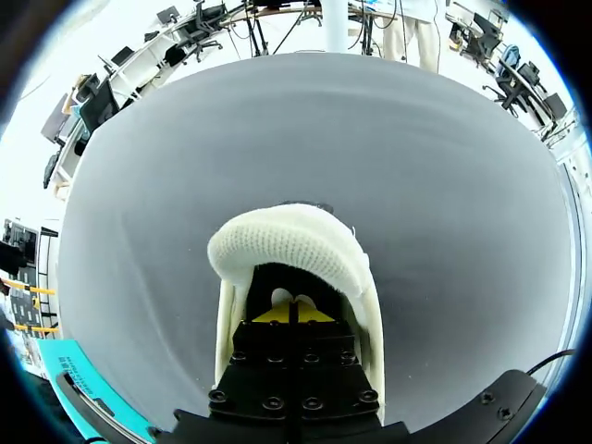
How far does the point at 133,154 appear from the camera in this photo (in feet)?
0.781

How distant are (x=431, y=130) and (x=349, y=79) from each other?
131mm

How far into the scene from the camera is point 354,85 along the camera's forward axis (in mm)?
202

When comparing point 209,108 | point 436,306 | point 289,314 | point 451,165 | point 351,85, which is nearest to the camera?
point 289,314

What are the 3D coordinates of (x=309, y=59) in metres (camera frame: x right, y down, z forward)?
(0.024, -0.272, 0.230)

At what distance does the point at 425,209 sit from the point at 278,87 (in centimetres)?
23.4

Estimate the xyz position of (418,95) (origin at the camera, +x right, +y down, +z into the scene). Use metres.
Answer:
(0.177, -0.187, 0.189)

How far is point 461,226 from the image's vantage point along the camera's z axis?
0.472ft

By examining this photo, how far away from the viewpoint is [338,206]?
0.542ft

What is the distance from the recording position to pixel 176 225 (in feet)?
0.606

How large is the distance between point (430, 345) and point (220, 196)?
251mm

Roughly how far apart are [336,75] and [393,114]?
10.4cm

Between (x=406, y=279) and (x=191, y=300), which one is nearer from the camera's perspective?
(x=406, y=279)

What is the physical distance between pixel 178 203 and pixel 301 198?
0.453 ft

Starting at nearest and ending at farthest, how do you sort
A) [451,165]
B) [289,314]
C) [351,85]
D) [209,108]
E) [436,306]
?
[289,314] < [436,306] < [451,165] < [351,85] < [209,108]

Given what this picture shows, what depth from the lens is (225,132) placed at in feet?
0.676

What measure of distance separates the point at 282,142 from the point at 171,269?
0.581 feet

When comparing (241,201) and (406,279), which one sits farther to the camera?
(241,201)

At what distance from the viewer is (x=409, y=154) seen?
0.169m

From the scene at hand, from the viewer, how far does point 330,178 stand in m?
0.173

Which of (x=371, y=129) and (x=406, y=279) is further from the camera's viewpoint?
(x=371, y=129)

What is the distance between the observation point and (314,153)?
7.14 inches

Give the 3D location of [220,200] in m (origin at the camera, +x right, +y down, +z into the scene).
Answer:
(-0.073, -0.026, 0.183)
